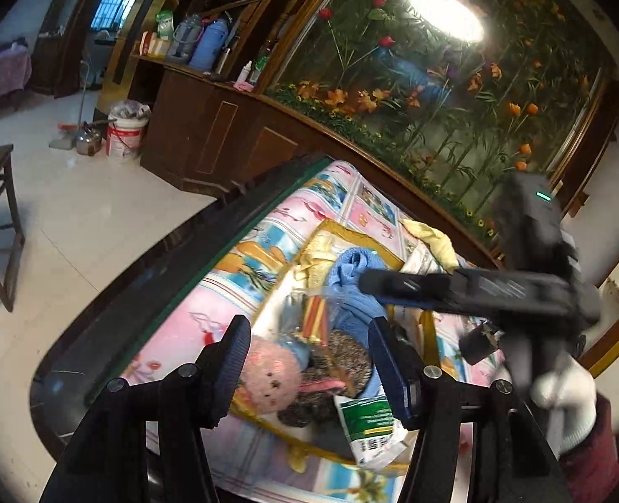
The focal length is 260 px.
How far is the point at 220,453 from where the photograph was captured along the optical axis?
12.1cm

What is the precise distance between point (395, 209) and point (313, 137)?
79.8 cm

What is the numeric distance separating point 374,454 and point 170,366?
5.98 inches

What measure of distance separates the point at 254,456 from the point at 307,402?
5.6cm

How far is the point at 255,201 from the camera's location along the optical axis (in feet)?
1.197

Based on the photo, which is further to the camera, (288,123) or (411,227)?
(288,123)

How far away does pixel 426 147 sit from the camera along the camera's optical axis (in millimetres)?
1275

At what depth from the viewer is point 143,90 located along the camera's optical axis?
1277 millimetres

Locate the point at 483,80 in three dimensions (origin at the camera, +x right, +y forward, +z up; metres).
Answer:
(0.957, 0.941, 0.954)

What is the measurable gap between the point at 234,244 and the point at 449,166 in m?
1.449

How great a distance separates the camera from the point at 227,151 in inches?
56.12

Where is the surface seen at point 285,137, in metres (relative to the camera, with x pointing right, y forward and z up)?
(-0.132, 1.333, 0.636)

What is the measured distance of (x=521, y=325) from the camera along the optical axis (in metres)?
0.131

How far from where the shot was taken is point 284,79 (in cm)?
123.4

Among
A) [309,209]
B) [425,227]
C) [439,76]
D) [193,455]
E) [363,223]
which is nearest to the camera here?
[193,455]

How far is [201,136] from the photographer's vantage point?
50.48 inches

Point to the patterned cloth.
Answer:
[227, 317]

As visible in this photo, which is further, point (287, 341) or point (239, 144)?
point (239, 144)
